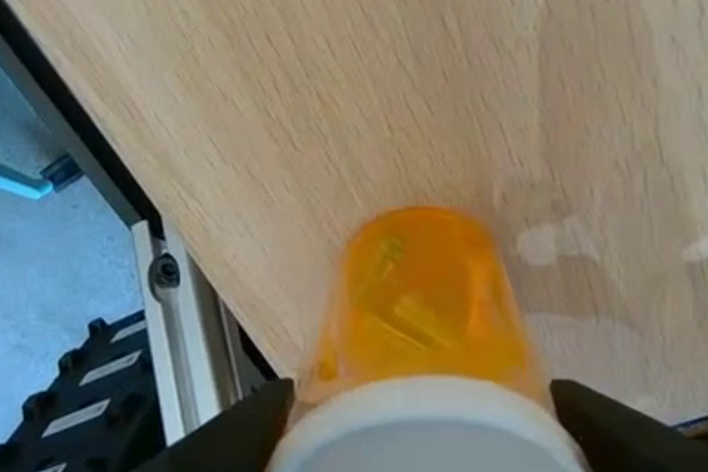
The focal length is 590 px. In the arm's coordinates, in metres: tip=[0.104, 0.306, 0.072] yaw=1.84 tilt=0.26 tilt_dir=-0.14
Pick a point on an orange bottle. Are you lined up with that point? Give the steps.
Orange bottle: pixel (421, 310)
Going straight down, the gripper lands at: (429, 397)
Gap right in the image ≈ -0.002 m
Gap up in the image ≈ 0.022 m
Image right, in the arm's axes = (cos(yaw), sin(yaw)) = (cos(1.84), sin(1.84)) = (-0.266, 0.964)
Image up, in the arm's axes = (-sin(yaw), cos(yaw)) = (-0.964, -0.266)
Move = gap right × image right + gap up × image up = -0.002 × (-0.266, 0.964) + 0.022 × (-0.964, -0.266) = (-0.021, -0.008) m
Goal = tip + move = (0.104, 0.306) + (-0.021, -0.008) = (0.083, 0.298) m
Distance to move = √((-0.021)² + (-0.008)²) = 0.022 m
Lined up (within 0.02 m)? 0.022 ≥ 0.02, so no
